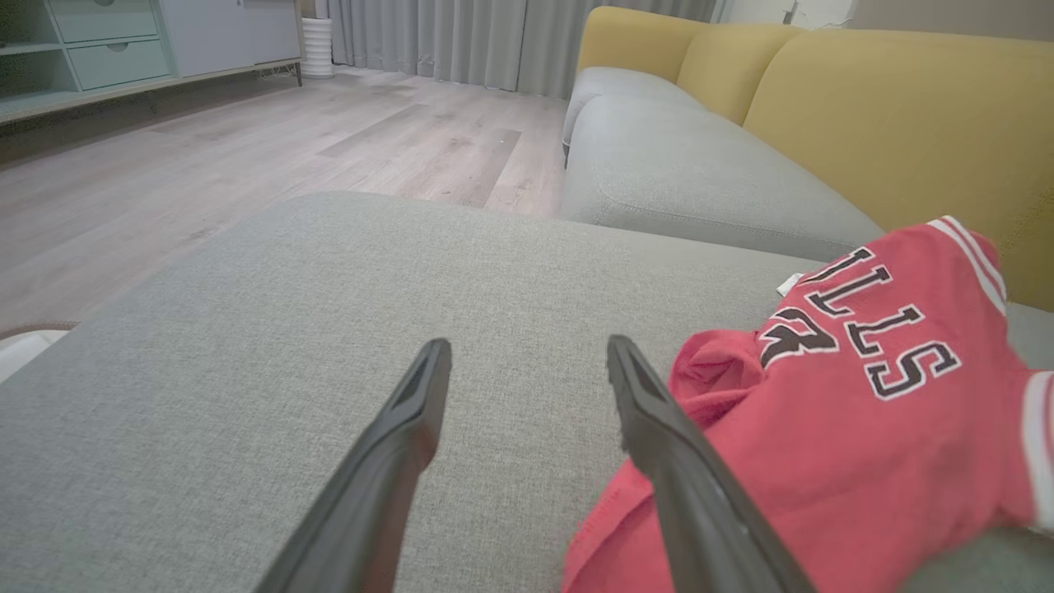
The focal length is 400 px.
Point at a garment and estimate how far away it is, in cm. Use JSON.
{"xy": [855, 411], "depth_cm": 20.8}
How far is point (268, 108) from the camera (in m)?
2.090
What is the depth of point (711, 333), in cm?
24.6
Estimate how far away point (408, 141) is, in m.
1.890
